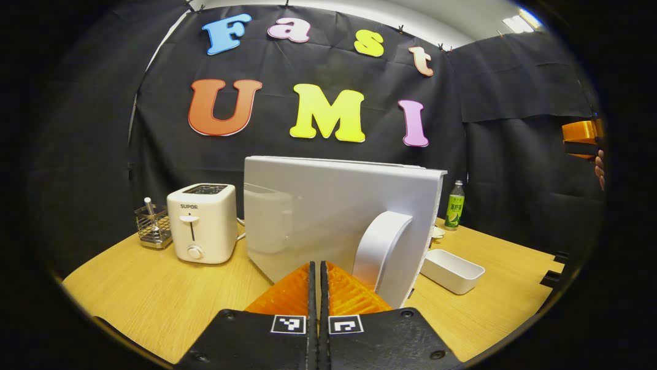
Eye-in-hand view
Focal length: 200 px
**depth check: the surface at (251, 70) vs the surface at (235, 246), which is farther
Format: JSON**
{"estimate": "surface at (251, 70)"}

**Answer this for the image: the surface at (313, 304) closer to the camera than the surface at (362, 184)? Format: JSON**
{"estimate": true}

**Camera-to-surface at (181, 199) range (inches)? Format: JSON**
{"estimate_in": 11.3}

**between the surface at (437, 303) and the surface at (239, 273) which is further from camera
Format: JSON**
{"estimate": "surface at (239, 273)"}

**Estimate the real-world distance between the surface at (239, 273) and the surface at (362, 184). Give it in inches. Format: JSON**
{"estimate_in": 12.8}

